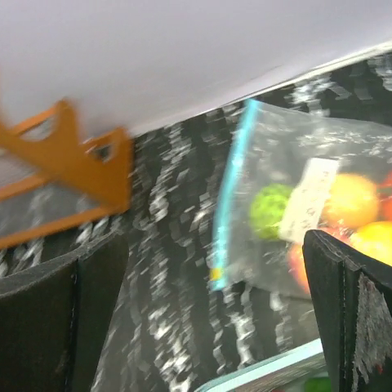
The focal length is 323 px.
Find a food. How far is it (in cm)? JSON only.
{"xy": [356, 200], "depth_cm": 36.5}
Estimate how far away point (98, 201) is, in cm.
53.2
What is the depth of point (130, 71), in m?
0.552
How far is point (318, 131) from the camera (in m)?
0.479
